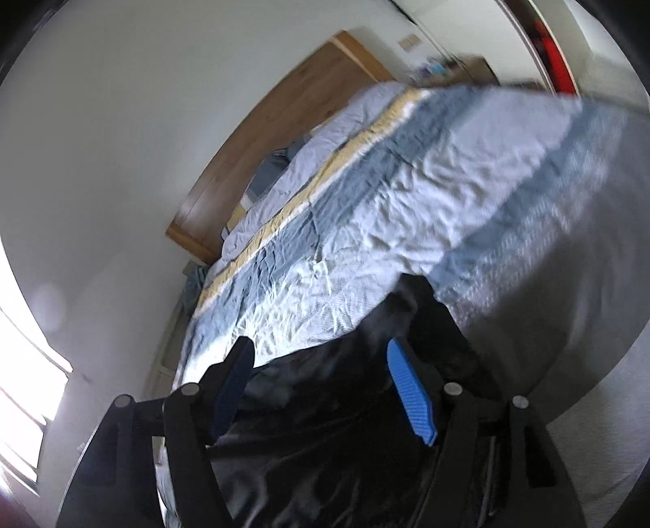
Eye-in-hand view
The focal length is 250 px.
The real-world distance between the surface at (407,79) and the surface at (280,87) is approximately 32 inches.
The real-world distance between the surface at (500,296) and the surface at (508,160) is approximately 10 inches.
The real-world distance between the surface at (345,329) and the surface at (133,279) is approximately 78 inches.
Along the camera's viewing axis, the surface at (133,279) is 63 inches out.
From where the picture was taken, the surface at (407,79) is about 46 inches away.
From the lens, the surface at (280,87) is about 47 inches away.
